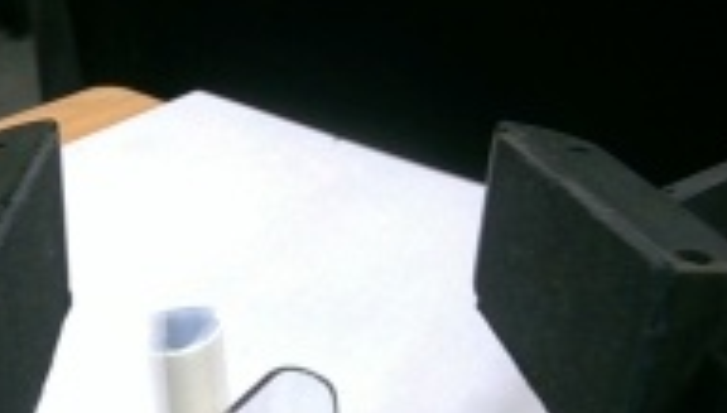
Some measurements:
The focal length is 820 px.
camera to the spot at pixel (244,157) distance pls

~54.7cm

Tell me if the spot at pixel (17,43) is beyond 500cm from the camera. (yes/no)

no

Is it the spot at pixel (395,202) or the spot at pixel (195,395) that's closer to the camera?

the spot at pixel (195,395)

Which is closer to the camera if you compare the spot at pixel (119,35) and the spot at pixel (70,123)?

the spot at pixel (70,123)

